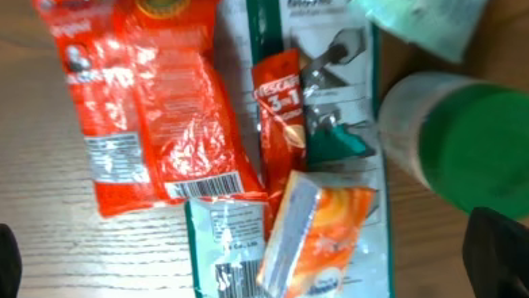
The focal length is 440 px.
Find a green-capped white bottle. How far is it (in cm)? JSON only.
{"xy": [486, 144], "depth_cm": 21.2}
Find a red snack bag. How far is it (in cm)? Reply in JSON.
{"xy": [148, 76], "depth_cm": 23.9}
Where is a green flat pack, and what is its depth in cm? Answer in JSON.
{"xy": [310, 2], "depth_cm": 26.4}
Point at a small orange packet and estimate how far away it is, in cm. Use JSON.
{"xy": [317, 239], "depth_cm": 24.4}
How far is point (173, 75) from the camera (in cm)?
23.6
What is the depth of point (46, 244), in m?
0.29
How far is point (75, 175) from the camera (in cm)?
28.8
